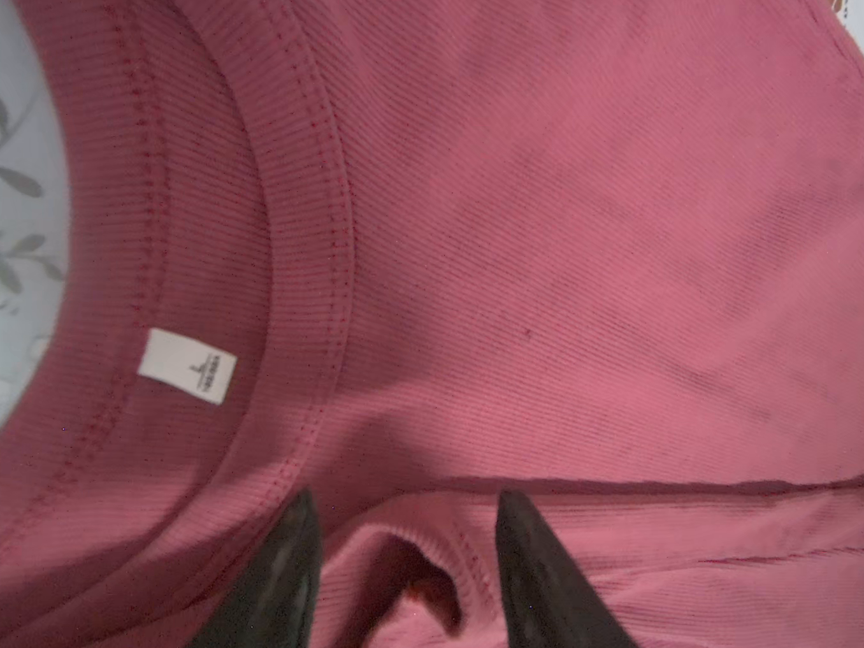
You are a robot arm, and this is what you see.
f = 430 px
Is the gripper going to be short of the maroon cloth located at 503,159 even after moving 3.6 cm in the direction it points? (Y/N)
Y

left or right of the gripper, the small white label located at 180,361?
left

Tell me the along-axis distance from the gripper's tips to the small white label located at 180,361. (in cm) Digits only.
1.1

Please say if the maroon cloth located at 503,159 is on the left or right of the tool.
right

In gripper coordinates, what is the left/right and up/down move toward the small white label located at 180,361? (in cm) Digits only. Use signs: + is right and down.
(-5.2, -3.1)

